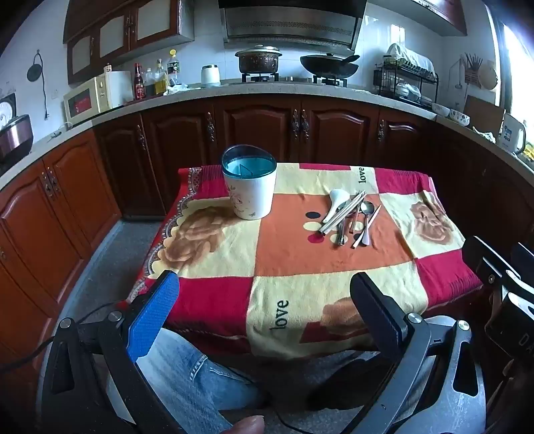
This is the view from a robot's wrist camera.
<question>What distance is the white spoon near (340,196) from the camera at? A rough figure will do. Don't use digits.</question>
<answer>Fifty-one centimetres</answer>
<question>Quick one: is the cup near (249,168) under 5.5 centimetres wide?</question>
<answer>Nope</answer>
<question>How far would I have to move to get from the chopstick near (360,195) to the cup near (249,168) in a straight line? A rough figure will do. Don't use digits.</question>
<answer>Thirty-one centimetres</answer>
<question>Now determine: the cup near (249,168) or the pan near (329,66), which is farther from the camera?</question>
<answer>The pan</answer>
